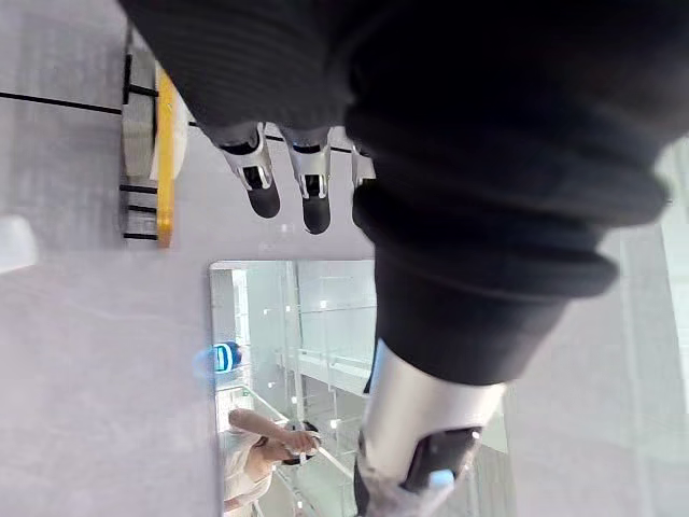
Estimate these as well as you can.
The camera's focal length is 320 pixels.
The surface at x=468, y=275 and the surface at x=66, y=321: which is further from the camera?
Answer: surface at x=66, y=321
Depth estimate for the surface at x=208, y=24, please. Measure in metres. Digits only.
Answer: 0.058
Judging by depth only, is the surface at x=614, y=484 nearer to the viewer than the surface at x=80, y=471? Write 1 for yes and 0 for no.
Answer: 0
Measure how far the surface at x=468, y=275 and the surface at x=607, y=246 are from each other. Measure in metres. Digits only.
Answer: 0.858
The surface at x=607, y=246 is how far from the camera, in metres? Digits only.
Answer: 0.728
how far apart the surface at x=637, y=346 and the surface at x=208, y=24
Measure in metres. Digits only.
Answer: 0.894
At what distance from the camera does the surface at x=637, y=346 appear, in metres? Digits only.
Answer: 0.680
